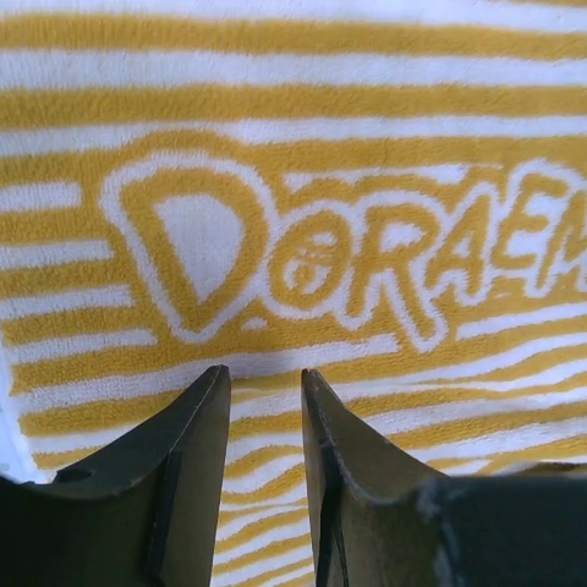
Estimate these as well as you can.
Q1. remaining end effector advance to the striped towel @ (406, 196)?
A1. 2.1in

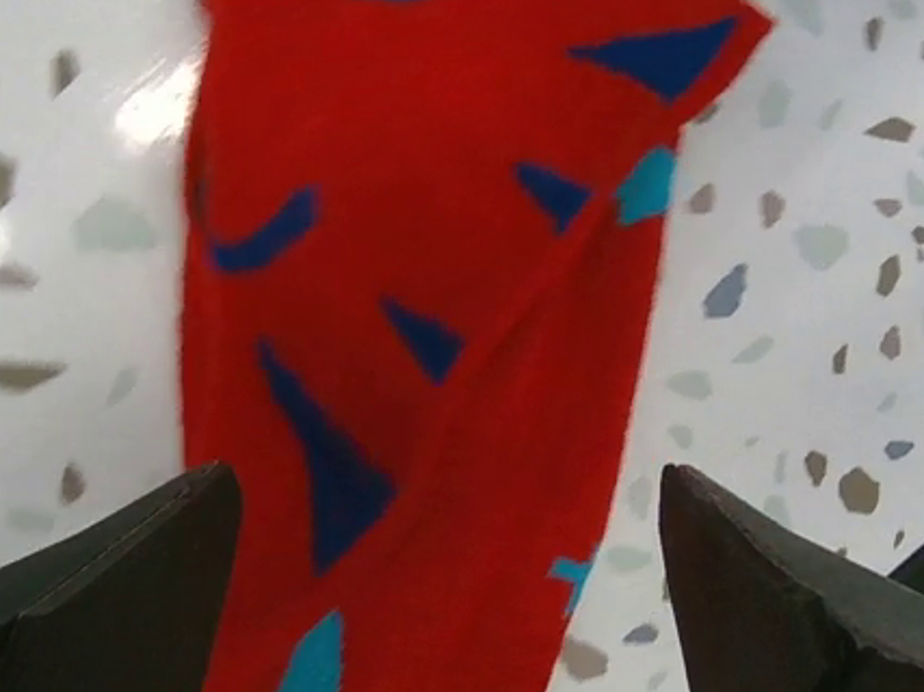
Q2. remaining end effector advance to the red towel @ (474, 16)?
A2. 4.5in

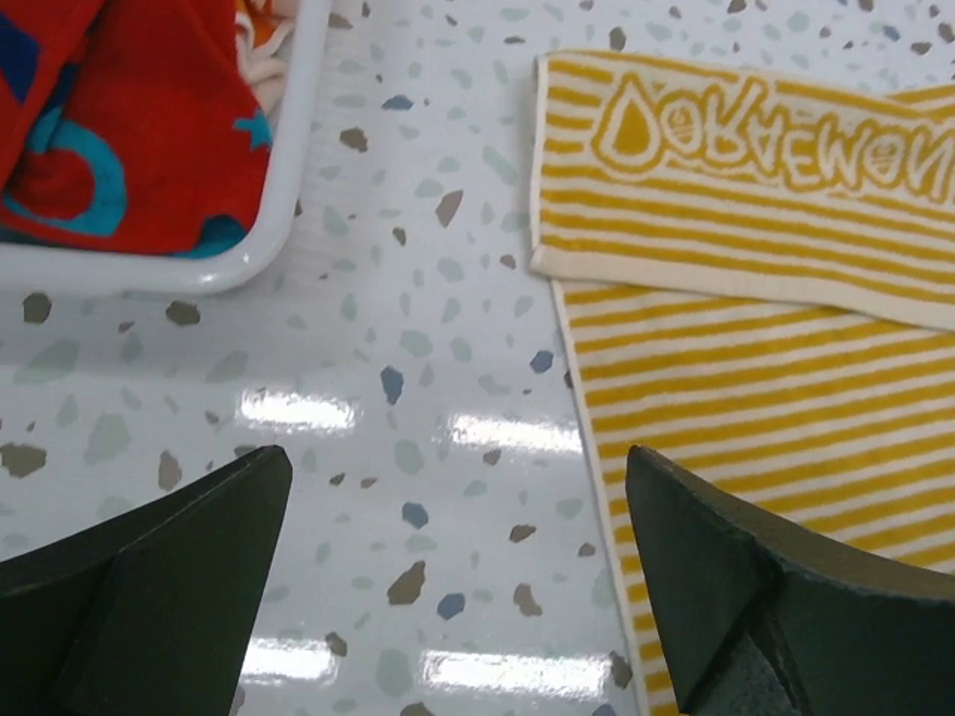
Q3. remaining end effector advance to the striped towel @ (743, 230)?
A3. 9.2in

